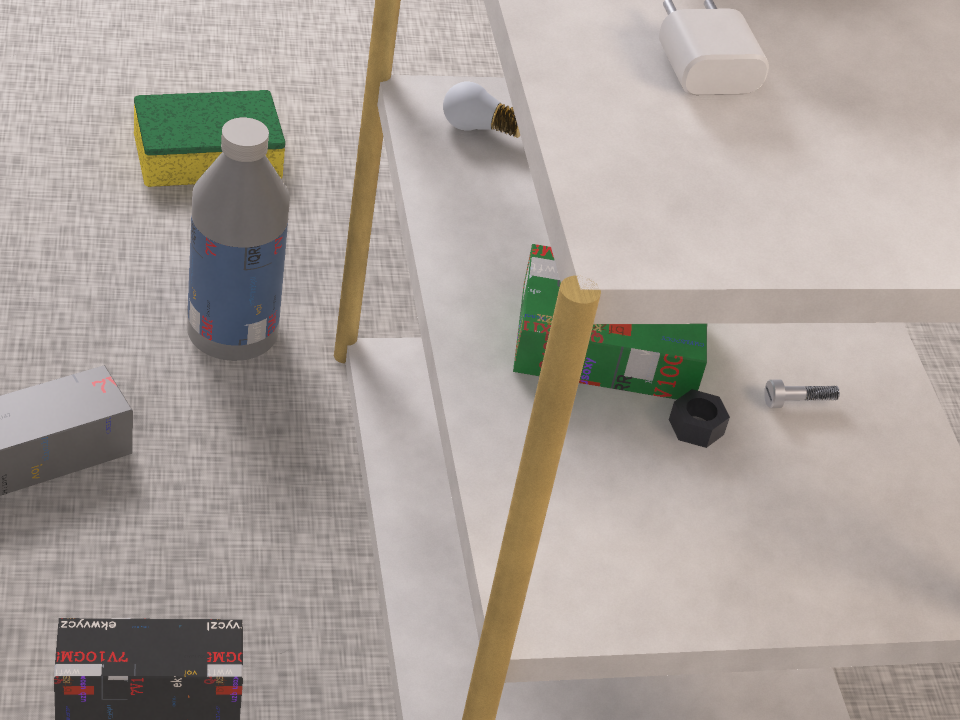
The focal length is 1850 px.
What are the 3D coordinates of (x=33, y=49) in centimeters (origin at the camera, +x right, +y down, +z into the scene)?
(-36.6, -25.5, 151.4)

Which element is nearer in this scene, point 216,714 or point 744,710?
point 216,714

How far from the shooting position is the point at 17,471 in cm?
116.4

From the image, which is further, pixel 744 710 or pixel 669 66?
pixel 744 710

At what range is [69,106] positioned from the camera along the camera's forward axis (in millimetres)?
1466

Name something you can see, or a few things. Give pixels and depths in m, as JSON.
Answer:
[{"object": "bolt", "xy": [796, 393], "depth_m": 0.969}, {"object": "bulb", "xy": [478, 110], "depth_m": 1.091}]

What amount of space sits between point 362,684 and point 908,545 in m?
0.356

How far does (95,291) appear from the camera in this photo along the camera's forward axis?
4.325ft

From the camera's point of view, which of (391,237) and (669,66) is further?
(391,237)

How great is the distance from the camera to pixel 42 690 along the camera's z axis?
1.072m

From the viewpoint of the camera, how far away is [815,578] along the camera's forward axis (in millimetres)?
892

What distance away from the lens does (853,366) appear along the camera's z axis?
3.301 ft

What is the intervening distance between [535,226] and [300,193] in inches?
16.32

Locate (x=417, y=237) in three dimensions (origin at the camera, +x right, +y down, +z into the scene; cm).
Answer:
(-3.5, -6.9, 103.3)

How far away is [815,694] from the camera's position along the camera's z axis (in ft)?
3.695

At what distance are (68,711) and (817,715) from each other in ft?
1.511

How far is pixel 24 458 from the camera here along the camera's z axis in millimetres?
1160

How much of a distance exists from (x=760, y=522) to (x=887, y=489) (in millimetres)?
76
